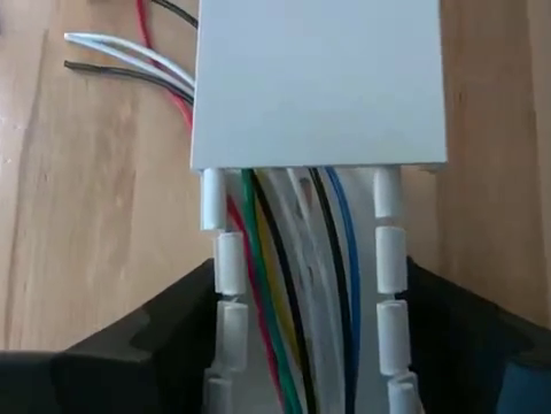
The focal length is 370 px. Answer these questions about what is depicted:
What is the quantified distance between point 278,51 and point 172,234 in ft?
0.256

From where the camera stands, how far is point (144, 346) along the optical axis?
0.058 m

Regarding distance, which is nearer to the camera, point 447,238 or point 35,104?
point 447,238

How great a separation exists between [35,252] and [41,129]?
0.163ft

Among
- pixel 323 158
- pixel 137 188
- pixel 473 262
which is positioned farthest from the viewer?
pixel 137 188

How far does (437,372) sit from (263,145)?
0.060 meters

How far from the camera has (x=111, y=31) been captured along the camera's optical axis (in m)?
0.151

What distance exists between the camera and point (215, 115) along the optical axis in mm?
80

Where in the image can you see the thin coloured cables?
(290, 286)

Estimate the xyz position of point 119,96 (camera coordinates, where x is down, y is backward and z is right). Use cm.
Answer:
(-4.4, -14.5, -6.1)

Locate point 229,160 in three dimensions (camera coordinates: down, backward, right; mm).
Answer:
(-10, -78, -10)

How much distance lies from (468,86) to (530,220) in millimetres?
48

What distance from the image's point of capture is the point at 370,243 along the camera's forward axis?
11.2cm

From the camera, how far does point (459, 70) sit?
12.8cm

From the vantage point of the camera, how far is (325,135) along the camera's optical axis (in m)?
0.076

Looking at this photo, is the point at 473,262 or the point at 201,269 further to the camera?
the point at 473,262

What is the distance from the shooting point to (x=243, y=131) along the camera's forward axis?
0.257 ft

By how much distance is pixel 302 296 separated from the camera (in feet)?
0.353
